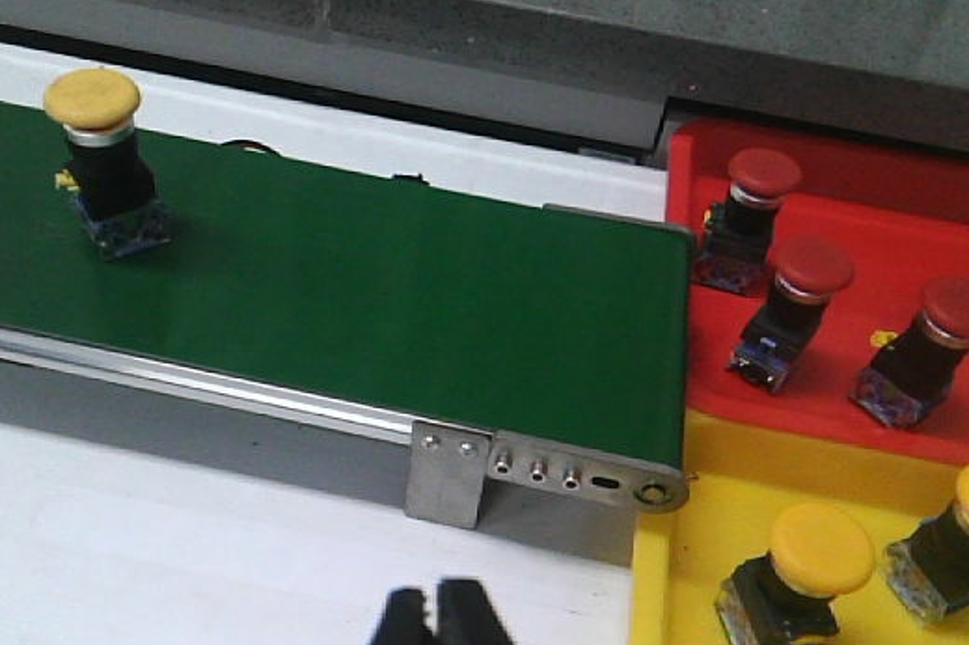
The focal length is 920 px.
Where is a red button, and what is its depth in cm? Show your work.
Location: (764, 174)
Endpoints: (728, 164), (801, 182)
Size in the image = √((801 - 728)² + (182 - 164)²) = 75 px
Real size ≈ 3.7 cm
Distance = focal length × real size / size in the image = 920 × 3.7 / 75 = 45.4 cm
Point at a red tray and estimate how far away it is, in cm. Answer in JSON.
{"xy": [919, 217], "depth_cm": 59.0}
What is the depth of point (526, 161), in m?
0.608
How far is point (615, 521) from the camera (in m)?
0.430
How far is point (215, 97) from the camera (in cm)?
62.9
